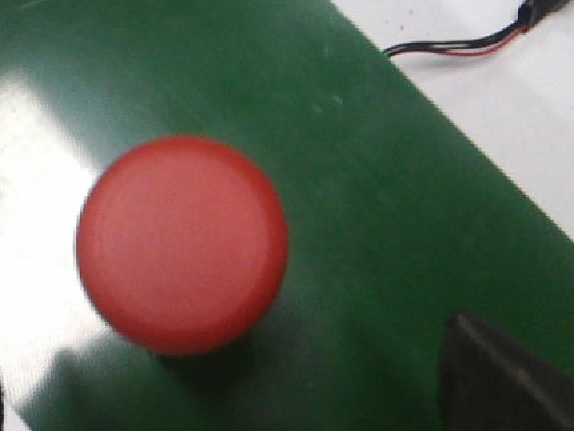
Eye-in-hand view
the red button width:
1.2 inches
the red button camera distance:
3.7 inches
